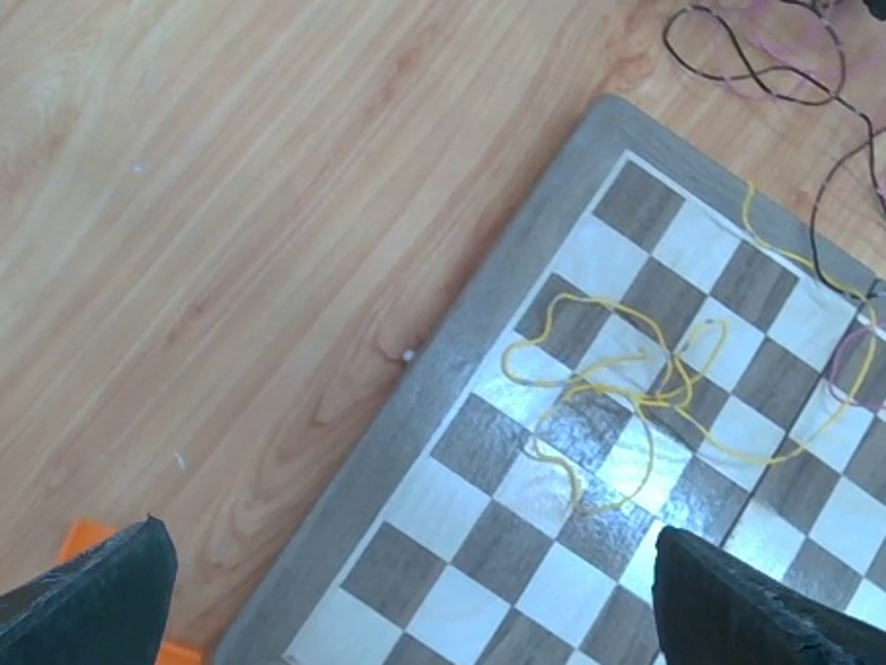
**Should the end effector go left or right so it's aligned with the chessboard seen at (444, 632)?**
I'm going with right.

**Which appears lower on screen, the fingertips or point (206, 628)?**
In the camera image, point (206, 628) appears lower than the fingertips.

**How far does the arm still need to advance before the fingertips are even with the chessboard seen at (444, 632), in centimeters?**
Estimated 6.7cm.

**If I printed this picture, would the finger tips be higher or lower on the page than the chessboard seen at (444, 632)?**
The finger tips are higher in the picture.

